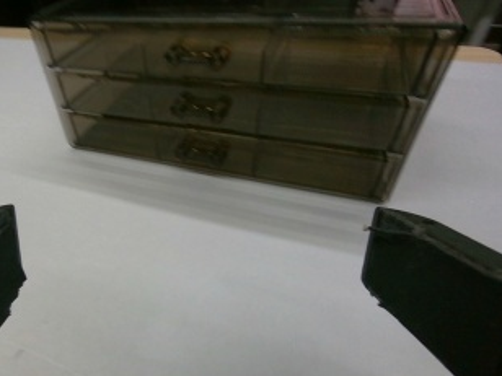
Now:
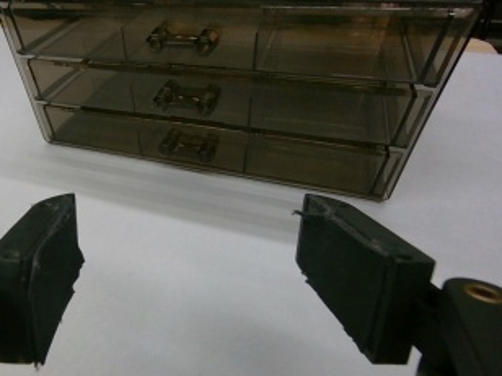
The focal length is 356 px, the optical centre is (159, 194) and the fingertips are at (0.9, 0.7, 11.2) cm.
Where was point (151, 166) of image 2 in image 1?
[168, 169]
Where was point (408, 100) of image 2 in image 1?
[402, 110]
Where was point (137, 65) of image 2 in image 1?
[155, 78]
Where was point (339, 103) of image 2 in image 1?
[341, 112]
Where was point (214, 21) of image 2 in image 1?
[225, 39]
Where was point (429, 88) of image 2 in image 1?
[420, 99]
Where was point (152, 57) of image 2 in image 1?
[169, 71]
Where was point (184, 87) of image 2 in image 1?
[198, 97]
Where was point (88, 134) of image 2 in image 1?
[110, 139]
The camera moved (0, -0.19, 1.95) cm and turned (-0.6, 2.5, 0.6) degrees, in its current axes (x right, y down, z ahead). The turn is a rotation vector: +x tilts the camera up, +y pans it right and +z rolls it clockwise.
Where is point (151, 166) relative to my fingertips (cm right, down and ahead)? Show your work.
Match in image 1: (168, 169)
Lens distortion: small
Corrected for the turn = (168, 169) rotated by (0.6, -2.5, -0.6) degrees = (152, 165)
Parallax in x = 152 - 151 = 1 px, too small to triangulate
Depth by eye ≈ 24.4 cm
Right of the camera = (x - centre x) · depth / focal length = (151 - 159) · 24.4 / 356 = -0.5 cm
Down from the camera = (y - centre y) · depth / focal length = (166 - 194) · 24.4 / 356 = -1.9 cm
From the fingertips = (right, down, depth) - fingertips = (-0.5, -1.9, 24.4) - (0.9, 0.7, 11.2) = (-1.4, -2.6, 13.2) cm
Between the fingers? no
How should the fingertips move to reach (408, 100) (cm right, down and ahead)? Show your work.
Match in image 1: (402, 110)
Lens distortion: small
Corrected for the turn = (402, 110) rotated by (0.6, -2.5, -0.6) degrees = (380, 106)
Parallax in x = 380 - 408 = -28 px
Pixels from centre = 380 - 159 = 221 px
Depth = (focal length · move right - pixels from centre · move ahead) / parallax = (356 · 0 - 221 · 1.95) / (-28) = (0 - 430.95) / (-28) = -430.95 / (-28) = 15.4 cm
Right of the camera ≈ 10.9 cm
Down from the camera ≈ -4.2 cm
From the fingertips = (right, down, depth) - fingertips = (10.9, -4.2, 15.4) - (0.9, 0.7, 11.2) = (10.0, -4.9, 4.2) cm
Between the fingers? no
